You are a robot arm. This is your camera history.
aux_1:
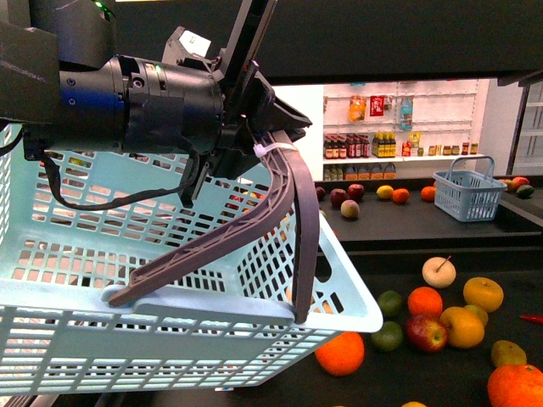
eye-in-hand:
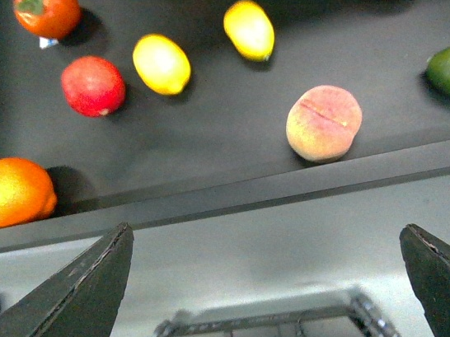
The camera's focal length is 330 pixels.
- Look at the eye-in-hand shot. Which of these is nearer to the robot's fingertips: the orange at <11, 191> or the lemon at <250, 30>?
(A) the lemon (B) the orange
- (A)
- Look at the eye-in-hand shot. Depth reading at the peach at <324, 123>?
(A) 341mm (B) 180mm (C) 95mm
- (A)
